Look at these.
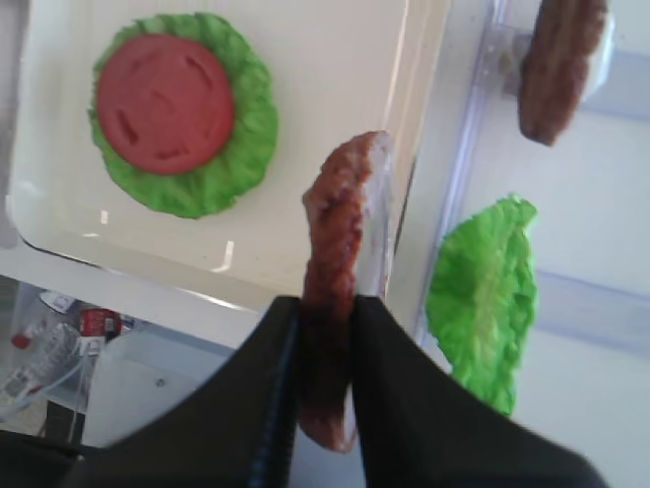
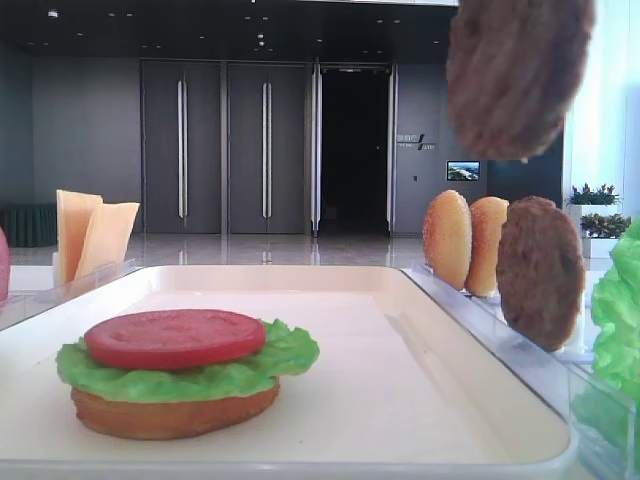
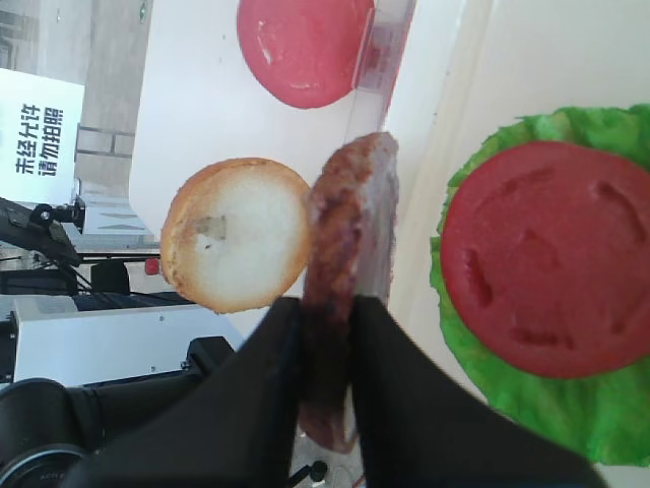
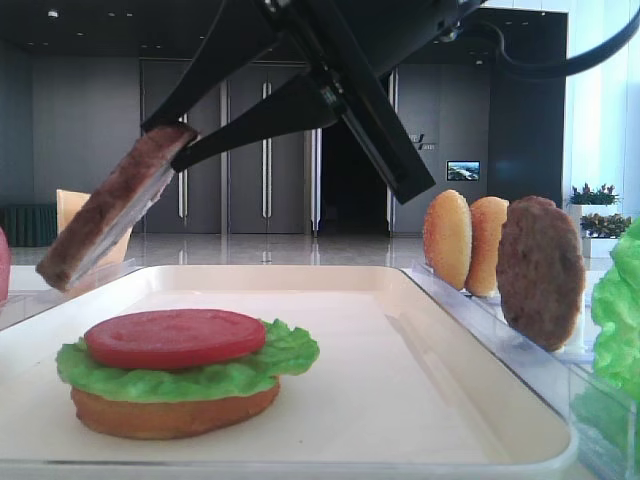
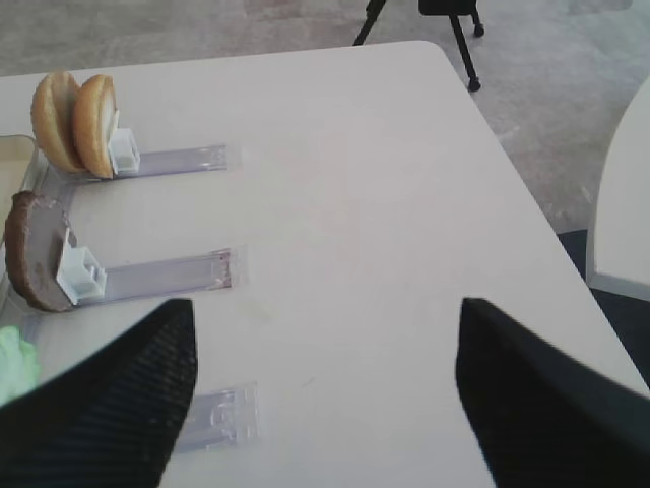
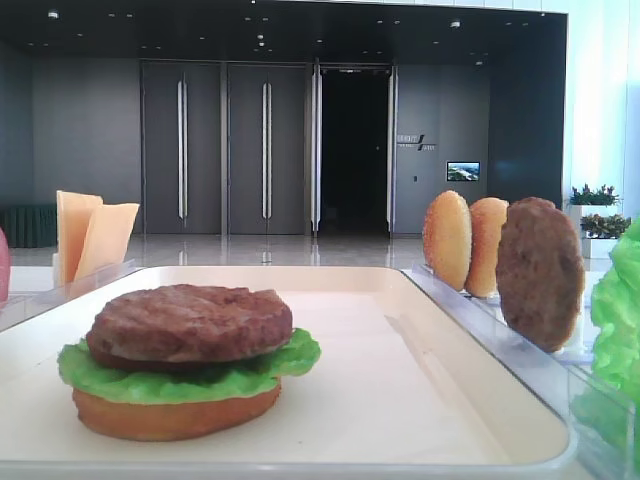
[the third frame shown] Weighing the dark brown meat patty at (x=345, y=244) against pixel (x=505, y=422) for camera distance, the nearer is pixel (x=505, y=422).
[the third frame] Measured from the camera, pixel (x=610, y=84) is 0.184 m away.
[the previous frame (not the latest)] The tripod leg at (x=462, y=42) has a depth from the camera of 2.043 m.
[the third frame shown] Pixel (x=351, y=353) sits 0.114 m from the camera.
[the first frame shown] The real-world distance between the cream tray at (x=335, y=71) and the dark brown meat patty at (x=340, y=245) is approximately 0.217 m.
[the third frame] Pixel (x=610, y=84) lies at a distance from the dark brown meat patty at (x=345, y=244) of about 0.139 m.
